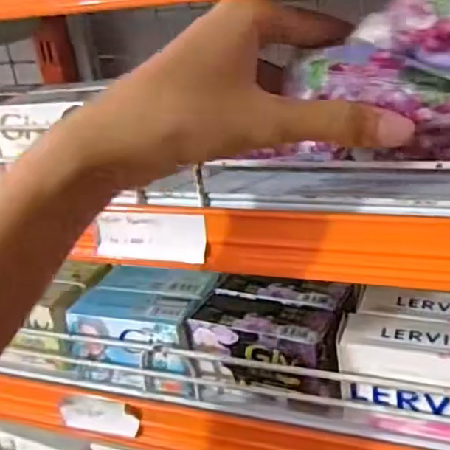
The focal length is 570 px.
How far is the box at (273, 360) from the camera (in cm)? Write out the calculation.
Edges: (189, 341), (335, 365)
Actual span: about 10.0 cm
Span in the image = sqrt((335 - 189)^2 + (365 - 341)^2) = 148 px
Depth = focal length * actual span / span in the image = 570 * 10.0 / 148 = 38.5 cm
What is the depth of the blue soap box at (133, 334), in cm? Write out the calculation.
Edges: (67, 341), (186, 341)
Actual span: about 8.6 cm
Span in the image = 186 - 67 = 119 px
Depth = focal length * actual span / span in the image = 570 * 8.6 / 119 = 41.2 cm
